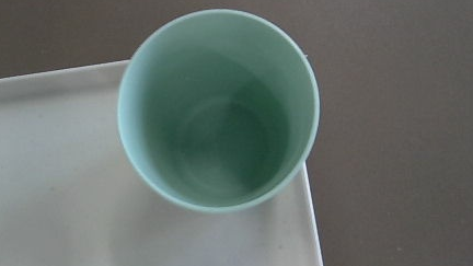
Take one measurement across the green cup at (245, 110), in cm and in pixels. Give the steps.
Real span ≈ 7.4 cm
Opposite edges: (118, 110), (319, 110)
Apparent span = 319 − 118 = 201 px
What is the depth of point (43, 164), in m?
0.275
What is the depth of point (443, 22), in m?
0.274
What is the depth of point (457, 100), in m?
0.264
